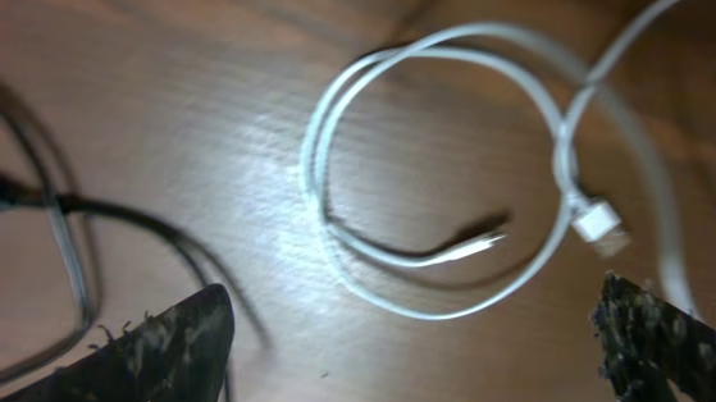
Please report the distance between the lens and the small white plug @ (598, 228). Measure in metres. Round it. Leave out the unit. 0.18
